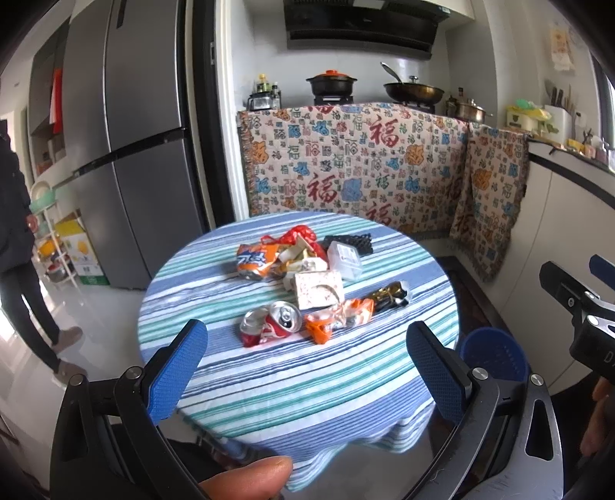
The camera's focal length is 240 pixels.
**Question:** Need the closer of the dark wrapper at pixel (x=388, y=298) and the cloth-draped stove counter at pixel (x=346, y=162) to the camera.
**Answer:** Going with the dark wrapper.

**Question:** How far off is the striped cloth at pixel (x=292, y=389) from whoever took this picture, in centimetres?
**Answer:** About 27.6 cm.

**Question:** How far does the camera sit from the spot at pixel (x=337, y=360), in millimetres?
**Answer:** 312 mm.

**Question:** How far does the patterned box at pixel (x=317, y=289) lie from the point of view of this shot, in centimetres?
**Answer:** The patterned box at pixel (x=317, y=289) sits about 40.7 cm away.

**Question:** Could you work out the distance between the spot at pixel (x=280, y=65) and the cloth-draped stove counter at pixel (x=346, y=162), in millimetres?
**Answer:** It comes to 823 mm.

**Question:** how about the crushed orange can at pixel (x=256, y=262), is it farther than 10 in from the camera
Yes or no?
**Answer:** Yes

